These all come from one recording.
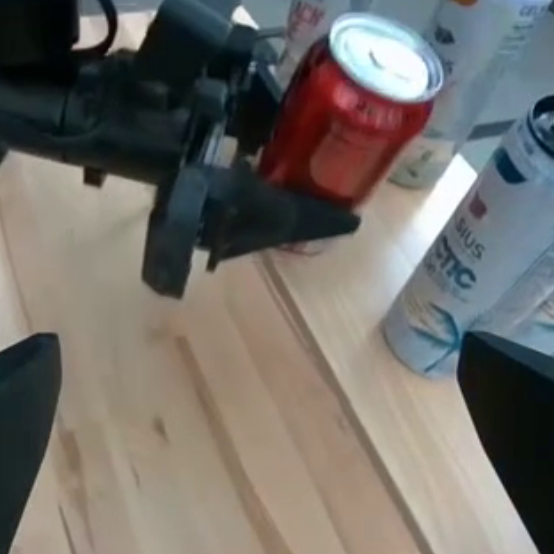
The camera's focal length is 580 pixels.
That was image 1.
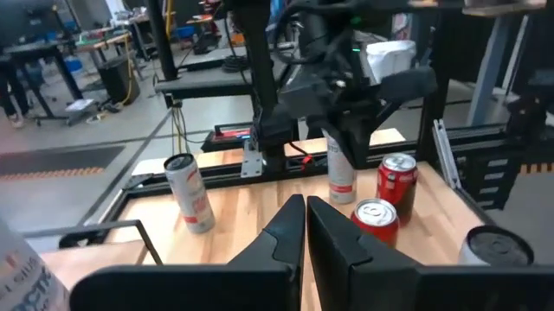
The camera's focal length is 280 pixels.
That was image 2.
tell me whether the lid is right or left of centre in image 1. right
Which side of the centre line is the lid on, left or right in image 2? right
